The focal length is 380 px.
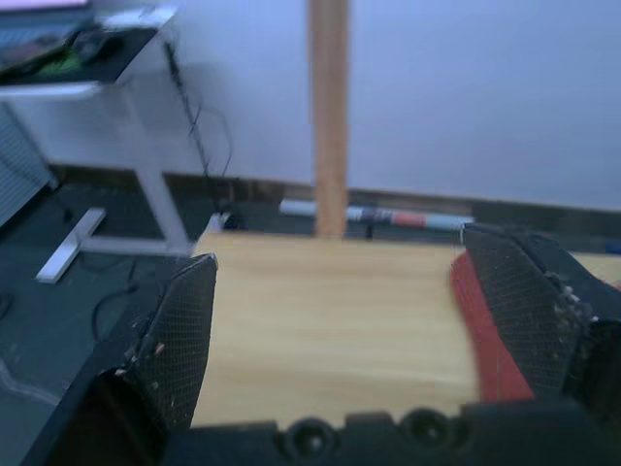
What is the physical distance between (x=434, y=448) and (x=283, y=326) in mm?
199

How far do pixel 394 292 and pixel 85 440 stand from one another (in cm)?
21.6

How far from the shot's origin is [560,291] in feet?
0.215

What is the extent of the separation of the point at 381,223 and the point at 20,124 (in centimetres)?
126.0

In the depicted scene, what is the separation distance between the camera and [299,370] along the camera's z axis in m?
0.221

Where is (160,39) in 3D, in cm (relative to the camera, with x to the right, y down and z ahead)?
(-33.1, -42.3, 83.3)

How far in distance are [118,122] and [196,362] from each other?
2.970 ft

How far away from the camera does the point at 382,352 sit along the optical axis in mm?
226

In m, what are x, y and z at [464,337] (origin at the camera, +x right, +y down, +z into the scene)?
(0.091, 0.062, 0.230)

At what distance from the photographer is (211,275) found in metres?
0.105

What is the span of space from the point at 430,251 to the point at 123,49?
736 mm

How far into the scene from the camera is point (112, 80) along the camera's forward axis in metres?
0.655

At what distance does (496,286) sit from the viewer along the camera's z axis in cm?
9.1

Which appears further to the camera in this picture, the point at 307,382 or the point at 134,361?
the point at 307,382

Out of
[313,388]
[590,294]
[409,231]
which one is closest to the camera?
[590,294]

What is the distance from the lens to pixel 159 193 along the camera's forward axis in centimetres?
98.7

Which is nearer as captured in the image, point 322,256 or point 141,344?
point 141,344

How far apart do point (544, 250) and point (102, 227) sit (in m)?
1.490

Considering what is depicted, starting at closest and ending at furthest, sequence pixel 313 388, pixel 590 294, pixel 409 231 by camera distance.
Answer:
pixel 590 294
pixel 313 388
pixel 409 231

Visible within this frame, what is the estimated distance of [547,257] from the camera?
2.85 inches

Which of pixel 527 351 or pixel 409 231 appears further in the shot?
pixel 409 231

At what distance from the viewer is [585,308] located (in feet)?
0.200

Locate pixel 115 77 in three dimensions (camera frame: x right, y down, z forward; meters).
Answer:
(-0.339, -0.269, 0.659)
